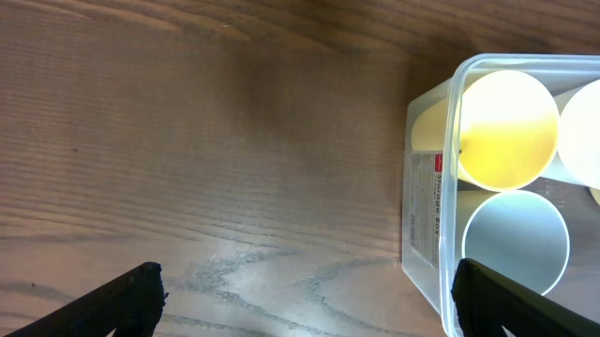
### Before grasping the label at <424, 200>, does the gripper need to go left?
no

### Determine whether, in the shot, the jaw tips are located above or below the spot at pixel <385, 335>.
above

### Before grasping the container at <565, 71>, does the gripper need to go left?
no

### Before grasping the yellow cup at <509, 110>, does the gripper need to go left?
no

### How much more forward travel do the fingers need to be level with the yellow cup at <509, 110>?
approx. 14.5 centimetres

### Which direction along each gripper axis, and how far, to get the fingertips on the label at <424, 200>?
9.4 centimetres right, 5.2 centimetres down, 12.8 centimetres forward

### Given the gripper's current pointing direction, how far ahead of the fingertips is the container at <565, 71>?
approx. 13.5 centimetres

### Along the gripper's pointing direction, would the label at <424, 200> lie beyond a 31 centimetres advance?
no

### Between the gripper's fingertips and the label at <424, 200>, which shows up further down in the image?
the gripper's fingertips

